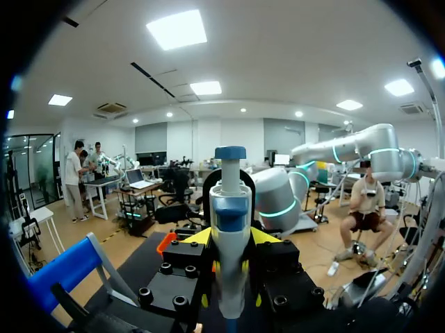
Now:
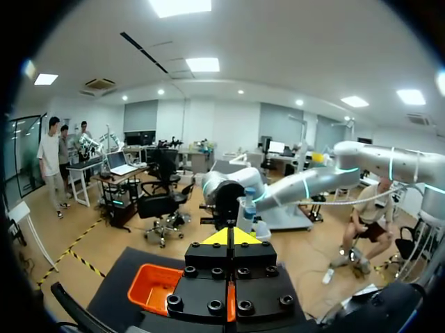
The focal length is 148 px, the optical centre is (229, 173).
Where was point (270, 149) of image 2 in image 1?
[276, 162]
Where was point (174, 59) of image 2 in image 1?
[179, 84]
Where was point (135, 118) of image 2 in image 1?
[146, 140]
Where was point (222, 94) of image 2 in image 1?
[227, 114]
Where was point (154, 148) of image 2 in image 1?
[166, 168]
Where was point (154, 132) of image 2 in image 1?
[164, 152]
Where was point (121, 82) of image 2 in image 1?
[131, 106]
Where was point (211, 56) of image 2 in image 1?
[212, 80]
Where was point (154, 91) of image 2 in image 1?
[163, 114]
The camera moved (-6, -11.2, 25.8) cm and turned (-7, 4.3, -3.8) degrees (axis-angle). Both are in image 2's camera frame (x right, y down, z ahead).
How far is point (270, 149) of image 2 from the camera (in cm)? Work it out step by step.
In image 1: (276, 162)
Lens distortion: small
Corrected for the turn = (276, 162) rotated by (7, -4.3, 3.8) degrees = (266, 147)
Shift in x = 266 - 270 = -4 px, too small to triangulate
Depth ≈ 490.5 cm
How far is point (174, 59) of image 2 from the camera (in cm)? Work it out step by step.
In image 1: (179, 84)
Lens distortion: too large to triangulate
Depth ≈ 191.6 cm
